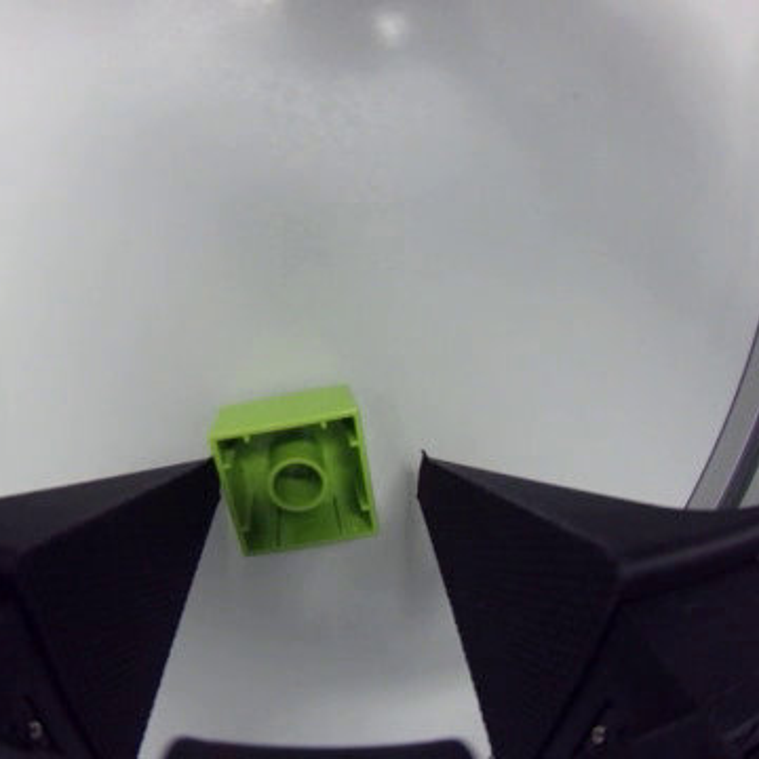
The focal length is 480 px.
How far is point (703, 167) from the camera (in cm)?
11.1
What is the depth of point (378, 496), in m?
0.125
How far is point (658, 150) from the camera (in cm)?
11.0
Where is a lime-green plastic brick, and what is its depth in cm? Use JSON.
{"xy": [287, 439], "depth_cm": 10.3}
